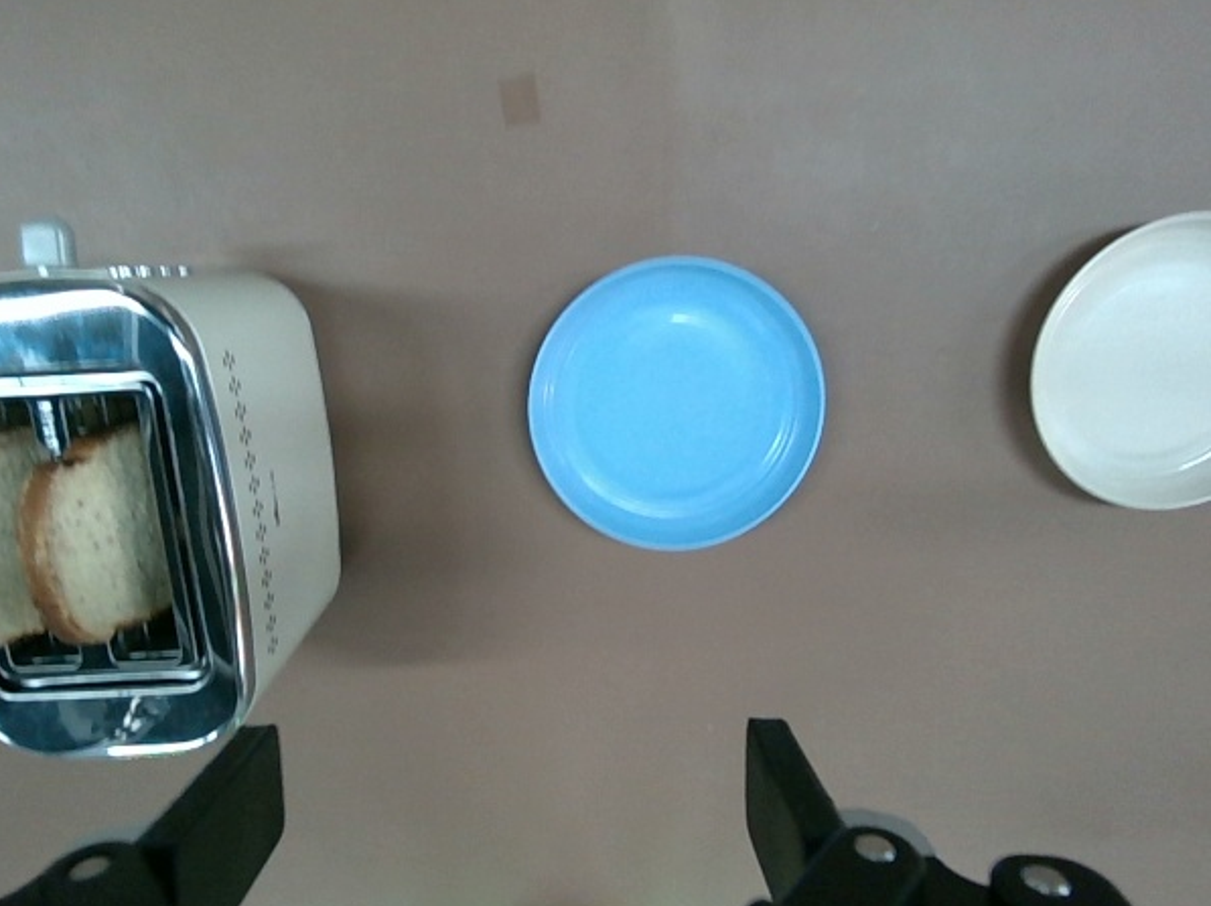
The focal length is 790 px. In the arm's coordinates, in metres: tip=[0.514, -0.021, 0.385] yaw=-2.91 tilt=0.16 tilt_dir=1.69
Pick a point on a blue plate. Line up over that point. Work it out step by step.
Blue plate: pixel (676, 382)
Spot straight below the gripper: (563, 394)
Error right in the image ≈ 0.078 m
Error up in the image ≈ 0.006 m
Image right, in the arm's axes = (cos(yaw), sin(yaw)) = (cos(-2.91), sin(-2.91)) = (-0.973, -0.230)
Image up, in the arm's axes = (-sin(yaw), cos(yaw)) = (0.230, -0.973)
Move = error right · image right + error up · image up = 0.078 · (-0.973, -0.230) + 0.006 · (0.230, -0.973) = (-0.075, -0.024) m
Goal = tip + move = (0.514, -0.021) + (-0.075, -0.024) = (0.439, -0.045) m
Distance to move = √((-0.075)² + (-0.024)²) = 0.079 m
Lined up before the move (within 0.02 m)? 0.079 ≥ 0.02, so no
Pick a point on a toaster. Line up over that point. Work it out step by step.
Toaster: pixel (59, 351)
Spot straight below the gripper: (563, 394)
Error right in the image ≈ -0.229 m
Error up in the image ≈ 0.056 m
Image right, in the arm's axes = (cos(yaw), sin(yaw)) = (cos(-2.91), sin(-2.91)) = (-0.973, -0.230)
Image up, in the arm's axes = (-sin(yaw), cos(yaw)) = (0.230, -0.973)
Move = error right · image right + error up · image up = -0.229 · (-0.973, -0.230) + 0.056 · (0.230, -0.973) = (0.236, -0.002) m
Goal = tip + move = (0.514, -0.021) + (0.236, -0.002) = (0.750, -0.023) m
Distance to move = √(0.236² + (-0.002)²) = 0.236 m
Lined up before the move (within 0.02 m)? 0.236 ≥ 0.02, so no
